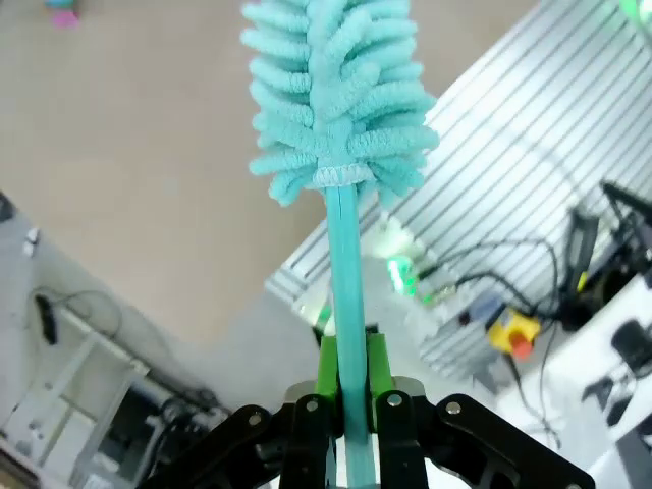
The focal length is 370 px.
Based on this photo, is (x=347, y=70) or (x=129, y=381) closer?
(x=347, y=70)

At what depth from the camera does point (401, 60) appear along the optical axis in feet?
0.348

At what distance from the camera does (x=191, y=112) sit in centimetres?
38.4

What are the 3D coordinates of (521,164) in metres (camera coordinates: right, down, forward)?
(0.314, -0.141, 0.543)

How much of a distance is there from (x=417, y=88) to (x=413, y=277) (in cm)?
49.7

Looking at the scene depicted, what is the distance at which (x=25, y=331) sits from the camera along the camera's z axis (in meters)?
1.757

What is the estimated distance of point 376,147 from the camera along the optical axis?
0.344 ft

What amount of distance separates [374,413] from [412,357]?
0.342 m

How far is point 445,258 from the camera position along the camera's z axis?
2.026ft

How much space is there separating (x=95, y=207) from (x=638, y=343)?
0.960 metres

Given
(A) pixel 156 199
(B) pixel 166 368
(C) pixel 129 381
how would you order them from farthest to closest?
(B) pixel 166 368 → (C) pixel 129 381 → (A) pixel 156 199

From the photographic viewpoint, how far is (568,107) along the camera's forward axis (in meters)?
0.496

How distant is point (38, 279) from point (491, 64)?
2.172m

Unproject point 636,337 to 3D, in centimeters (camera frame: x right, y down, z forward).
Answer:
(60.5, 17.2, 53.6)

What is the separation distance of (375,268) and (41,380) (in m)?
2.708

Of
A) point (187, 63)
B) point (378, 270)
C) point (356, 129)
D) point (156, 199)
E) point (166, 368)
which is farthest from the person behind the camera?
point (166, 368)

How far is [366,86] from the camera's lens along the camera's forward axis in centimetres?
9.9

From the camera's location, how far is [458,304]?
2.128 feet

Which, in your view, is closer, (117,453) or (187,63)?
(187,63)

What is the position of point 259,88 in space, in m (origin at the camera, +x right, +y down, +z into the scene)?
(-0.023, -0.053, 0.112)

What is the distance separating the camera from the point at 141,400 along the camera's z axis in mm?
1616

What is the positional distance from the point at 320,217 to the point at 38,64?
0.451 meters

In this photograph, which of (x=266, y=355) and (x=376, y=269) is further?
(x=266, y=355)
